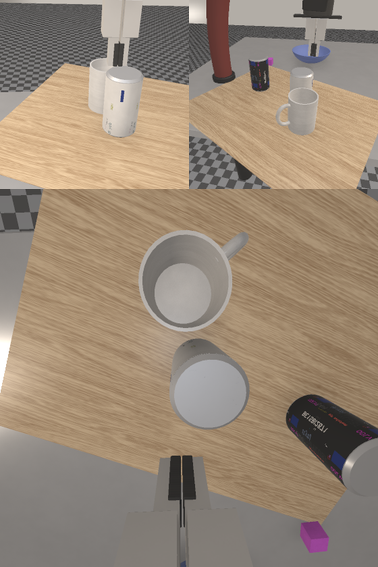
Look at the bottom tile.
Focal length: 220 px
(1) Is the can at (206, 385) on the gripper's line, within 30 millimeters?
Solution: no
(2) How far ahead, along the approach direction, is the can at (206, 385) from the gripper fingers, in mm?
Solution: Approximately 35 millimeters.
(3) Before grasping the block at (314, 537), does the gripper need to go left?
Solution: no
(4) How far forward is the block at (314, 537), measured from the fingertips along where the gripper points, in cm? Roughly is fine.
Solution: Roughly 13 centimeters ahead of the tips.
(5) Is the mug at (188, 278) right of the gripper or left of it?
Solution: My answer: right.
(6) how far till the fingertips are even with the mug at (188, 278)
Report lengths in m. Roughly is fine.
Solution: 0.15 meters.
